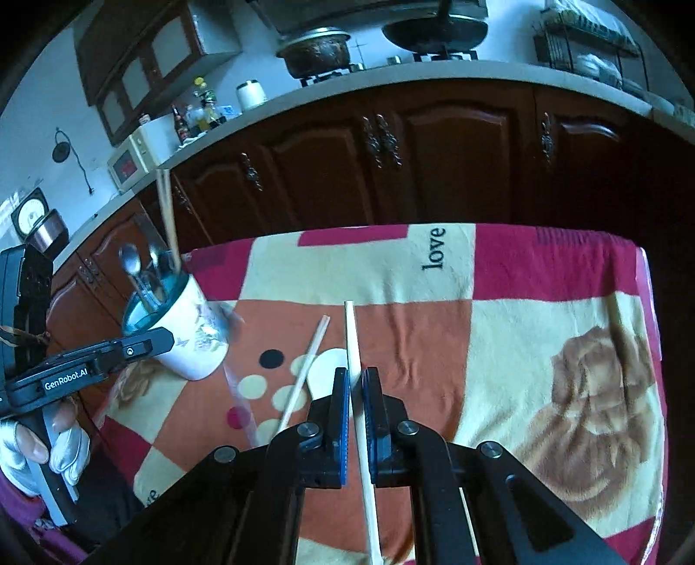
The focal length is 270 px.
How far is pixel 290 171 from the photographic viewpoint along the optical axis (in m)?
0.710

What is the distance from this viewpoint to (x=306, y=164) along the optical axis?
2.237ft

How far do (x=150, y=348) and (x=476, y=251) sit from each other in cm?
33.5

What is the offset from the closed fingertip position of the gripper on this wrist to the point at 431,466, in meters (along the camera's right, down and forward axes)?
(0.021, 0.006, -0.068)

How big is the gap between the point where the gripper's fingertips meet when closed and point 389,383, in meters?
0.130

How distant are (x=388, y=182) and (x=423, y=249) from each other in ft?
1.454

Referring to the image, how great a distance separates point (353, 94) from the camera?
0.495 meters

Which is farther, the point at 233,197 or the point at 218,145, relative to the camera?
the point at 233,197

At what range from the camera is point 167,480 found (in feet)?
0.698

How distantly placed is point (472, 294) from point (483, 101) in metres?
0.504

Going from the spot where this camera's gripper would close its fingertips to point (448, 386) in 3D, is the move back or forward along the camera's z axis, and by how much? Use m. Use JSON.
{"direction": "forward", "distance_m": 0.100}

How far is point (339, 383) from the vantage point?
0.352ft

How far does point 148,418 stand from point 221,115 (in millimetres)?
1125

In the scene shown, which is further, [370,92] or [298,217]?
[298,217]

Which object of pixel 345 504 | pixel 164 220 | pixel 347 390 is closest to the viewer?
pixel 347 390

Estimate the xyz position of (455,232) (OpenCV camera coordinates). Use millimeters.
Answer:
(129, -92, 298)

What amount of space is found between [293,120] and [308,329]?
1.960 ft

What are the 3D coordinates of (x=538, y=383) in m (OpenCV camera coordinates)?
(0.176, 0.070, 0.197)

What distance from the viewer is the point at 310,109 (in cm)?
54.8

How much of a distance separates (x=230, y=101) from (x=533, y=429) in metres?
1.661

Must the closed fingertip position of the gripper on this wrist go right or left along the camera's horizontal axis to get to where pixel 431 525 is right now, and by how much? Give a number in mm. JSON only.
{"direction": "right", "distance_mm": 16}

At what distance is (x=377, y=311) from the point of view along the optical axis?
1.028 ft

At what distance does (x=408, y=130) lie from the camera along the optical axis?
53.5cm

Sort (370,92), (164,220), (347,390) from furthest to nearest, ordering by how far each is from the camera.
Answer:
(370,92), (164,220), (347,390)

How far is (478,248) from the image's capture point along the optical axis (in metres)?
0.283

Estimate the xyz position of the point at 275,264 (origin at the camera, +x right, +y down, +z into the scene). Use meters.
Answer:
(-0.113, -0.068, 0.394)

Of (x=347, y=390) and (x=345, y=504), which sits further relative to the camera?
(x=345, y=504)
